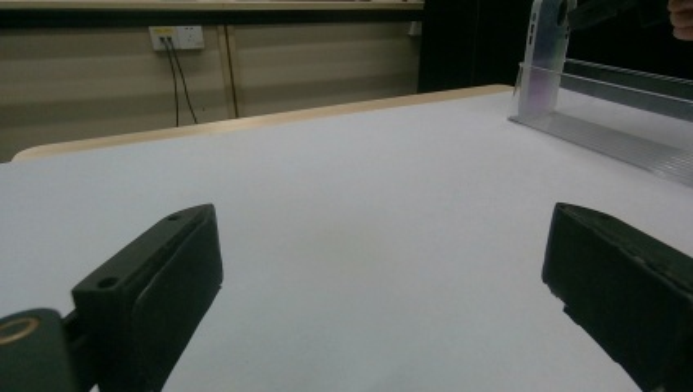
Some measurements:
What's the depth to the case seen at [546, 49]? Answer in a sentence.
I'd estimate 43.5 cm.
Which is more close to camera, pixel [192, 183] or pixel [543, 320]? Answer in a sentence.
Pixel [543, 320] is closest.
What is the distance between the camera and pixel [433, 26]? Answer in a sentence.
It's about 133.0 cm away.
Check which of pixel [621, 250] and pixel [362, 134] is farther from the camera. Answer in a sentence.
Pixel [362, 134] is farther.
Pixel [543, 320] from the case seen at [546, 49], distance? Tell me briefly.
Approximately 37.7 cm.
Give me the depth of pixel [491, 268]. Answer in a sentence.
Its depth is about 22.3 cm.
